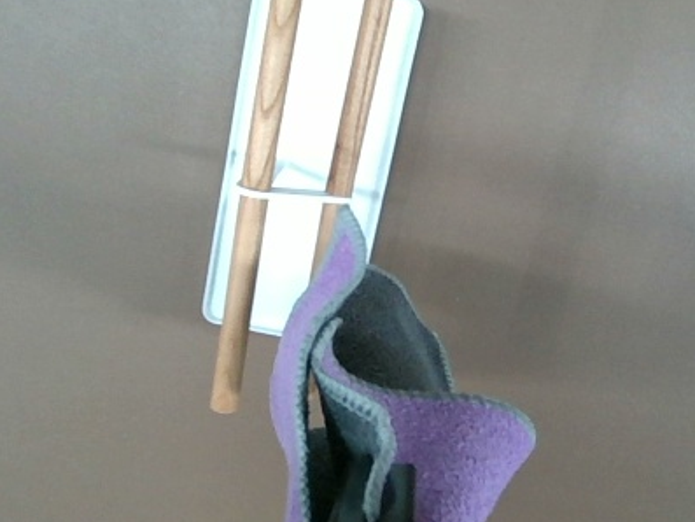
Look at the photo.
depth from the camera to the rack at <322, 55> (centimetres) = 44.1
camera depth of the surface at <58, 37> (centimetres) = 45.1
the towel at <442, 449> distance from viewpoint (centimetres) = 17.3
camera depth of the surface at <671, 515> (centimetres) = 51.7
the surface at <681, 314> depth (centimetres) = 47.6
